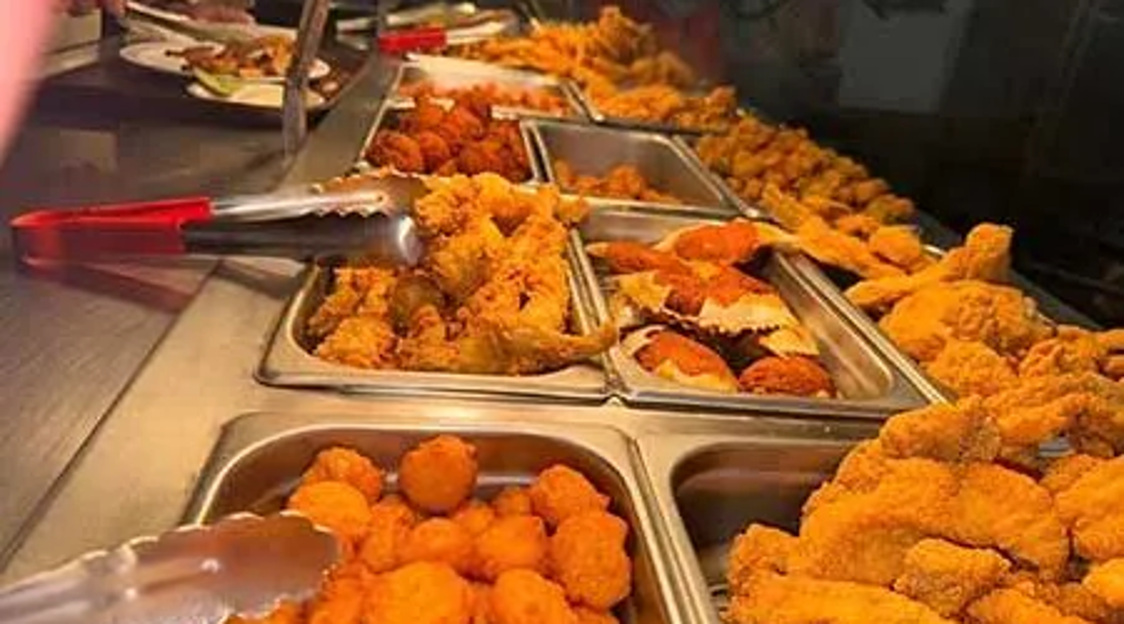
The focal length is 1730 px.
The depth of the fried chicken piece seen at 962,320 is 104.4 centimetres.
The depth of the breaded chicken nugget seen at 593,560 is 79.4 centimetres.
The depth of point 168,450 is 80.8 centimetres.
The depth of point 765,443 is 90.5 centimetres.
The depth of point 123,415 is 82.5 centimetres.
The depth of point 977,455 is 80.0 centimetres.
